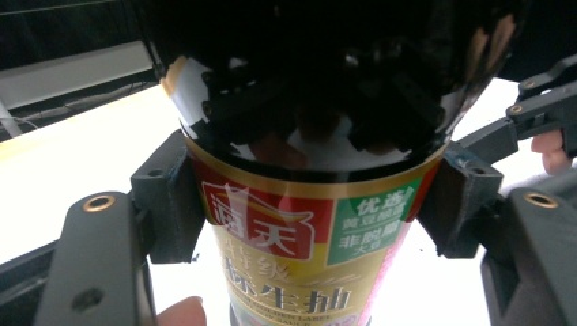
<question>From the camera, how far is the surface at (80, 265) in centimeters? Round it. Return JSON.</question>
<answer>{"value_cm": 6}</answer>
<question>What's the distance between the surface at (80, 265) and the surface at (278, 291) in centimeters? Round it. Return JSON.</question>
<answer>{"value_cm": 5}</answer>
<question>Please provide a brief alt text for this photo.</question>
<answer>Robotic gripper holding a labelled bottle</answer>
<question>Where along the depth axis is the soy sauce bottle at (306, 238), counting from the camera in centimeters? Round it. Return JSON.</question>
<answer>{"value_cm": 7}</answer>
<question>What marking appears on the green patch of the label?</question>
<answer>The green patch bears Chinese characters printed in a light colour.</answer>
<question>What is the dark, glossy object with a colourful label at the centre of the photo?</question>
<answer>It is a bottle of soy sauce.</answer>
